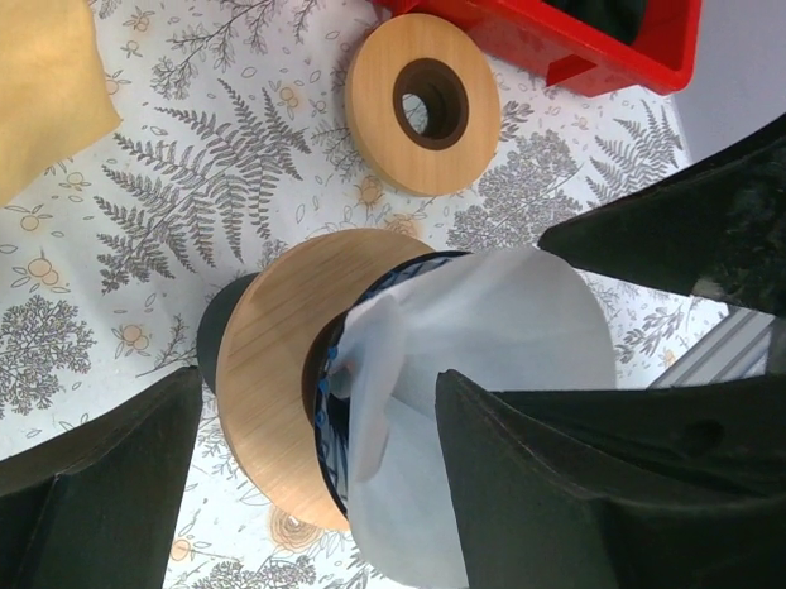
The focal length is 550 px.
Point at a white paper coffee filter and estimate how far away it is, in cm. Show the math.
Location: (509, 316)
Endpoints: (351, 527), (551, 254)
Apparent span = sqrt((551 - 351)^2 + (527 - 254)^2) = 338 px
Actual span ≈ 9.4 cm
Distance from the camera = focal length * actual span / apparent span = 550 * 9.4 / 338 = 15.3 cm
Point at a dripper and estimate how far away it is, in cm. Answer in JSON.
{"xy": [276, 368], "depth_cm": 19.8}
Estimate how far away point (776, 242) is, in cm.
16.2
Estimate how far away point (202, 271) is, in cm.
32.8
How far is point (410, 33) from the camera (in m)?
0.354
